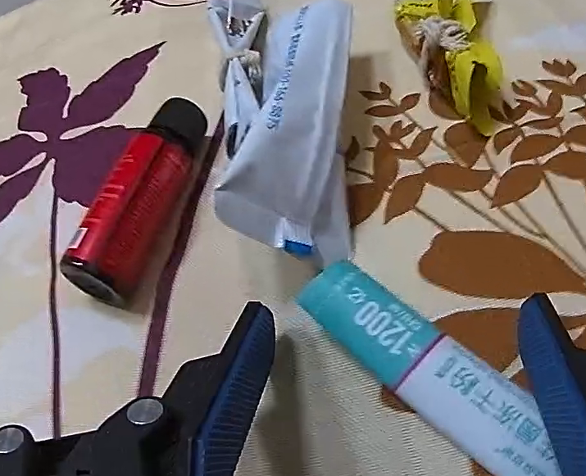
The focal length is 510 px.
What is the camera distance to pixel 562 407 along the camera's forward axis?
0.079 m

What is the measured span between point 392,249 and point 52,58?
0.226 meters

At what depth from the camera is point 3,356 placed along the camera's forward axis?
14.8 cm

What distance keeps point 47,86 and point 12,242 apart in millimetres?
101

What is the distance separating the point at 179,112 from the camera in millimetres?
164

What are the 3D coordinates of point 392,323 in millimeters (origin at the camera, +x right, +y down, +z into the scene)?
(22, 19, 111)

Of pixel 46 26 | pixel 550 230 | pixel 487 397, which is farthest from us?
pixel 46 26

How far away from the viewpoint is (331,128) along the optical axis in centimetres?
13.6

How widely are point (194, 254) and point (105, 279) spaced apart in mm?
30

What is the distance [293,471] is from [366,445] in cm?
1.9

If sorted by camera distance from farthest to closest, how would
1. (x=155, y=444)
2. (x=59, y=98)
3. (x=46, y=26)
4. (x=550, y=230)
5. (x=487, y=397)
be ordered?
(x=46, y=26) → (x=59, y=98) → (x=550, y=230) → (x=487, y=397) → (x=155, y=444)

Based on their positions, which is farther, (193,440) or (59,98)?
(59,98)

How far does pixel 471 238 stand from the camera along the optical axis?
13.4 centimetres

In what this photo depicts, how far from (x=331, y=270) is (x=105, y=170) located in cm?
10.9

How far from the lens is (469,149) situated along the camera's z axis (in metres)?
0.149

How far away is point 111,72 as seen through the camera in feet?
0.737

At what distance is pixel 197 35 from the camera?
22.5 centimetres

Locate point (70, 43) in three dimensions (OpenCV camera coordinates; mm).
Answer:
(-133, -105, 254)

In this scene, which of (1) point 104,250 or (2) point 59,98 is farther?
(2) point 59,98

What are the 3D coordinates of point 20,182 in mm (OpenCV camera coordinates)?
(-119, -20, 194)

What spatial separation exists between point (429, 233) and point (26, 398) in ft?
0.444

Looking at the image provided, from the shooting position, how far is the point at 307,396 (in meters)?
0.122

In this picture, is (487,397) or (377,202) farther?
(377,202)
